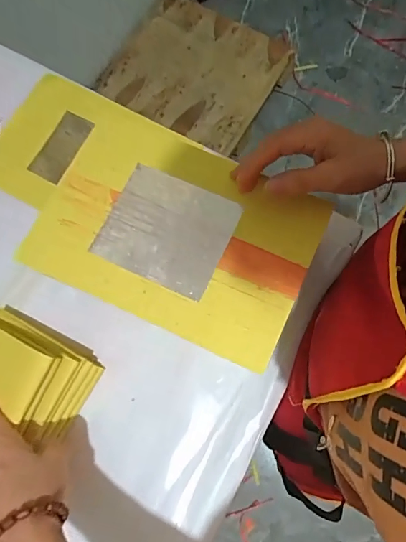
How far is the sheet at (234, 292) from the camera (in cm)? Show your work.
Edges: (59, 185), (297, 296)
Real span ≈ 22.4 cm
Apparent span = √((297 - 59)² + (296 - 185)²) = 263 px
Focal length ≈ 420 px
Depth = focal length × real span / apparent span = 420 × 22.4 / 263 = 35.8 cm
